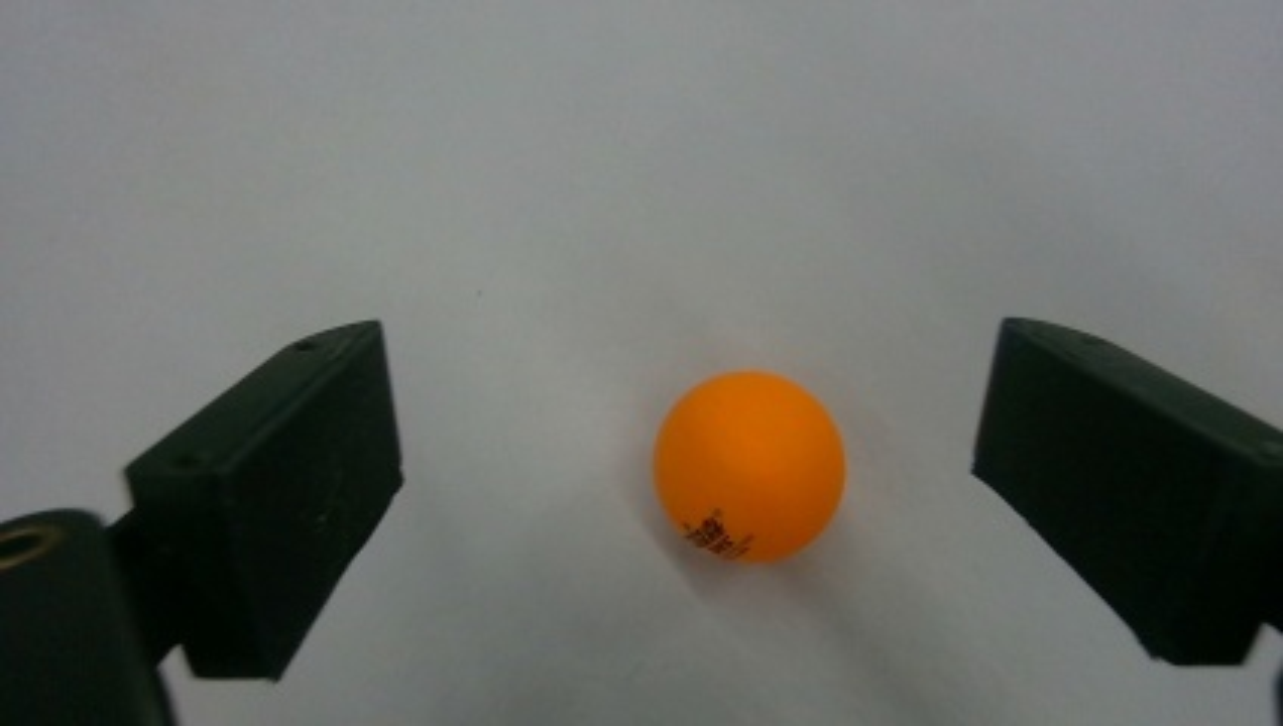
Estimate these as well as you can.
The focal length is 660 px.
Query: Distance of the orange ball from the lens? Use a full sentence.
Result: From where the picture was taken, the orange ball is about 12.4 centimetres away.
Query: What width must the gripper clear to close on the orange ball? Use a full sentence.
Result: The span of the orange ball from edge to edge is 3.7 centimetres.
